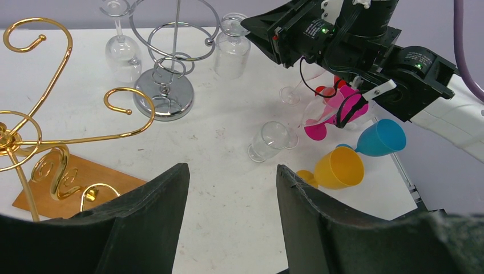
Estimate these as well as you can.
Q: fingers to the gold hook @ <95, 185> how far
(Unit: centimetres)
A: The gap is 44.6 cm.
Q: Which way to the gold rack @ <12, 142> from the tool tip, left or right?
A: Pretty sure it's left.
Q: Along the approach direction, how far must the gripper still advance to reach the gold rack in centimetres?
A: Close to 5.2 cm.
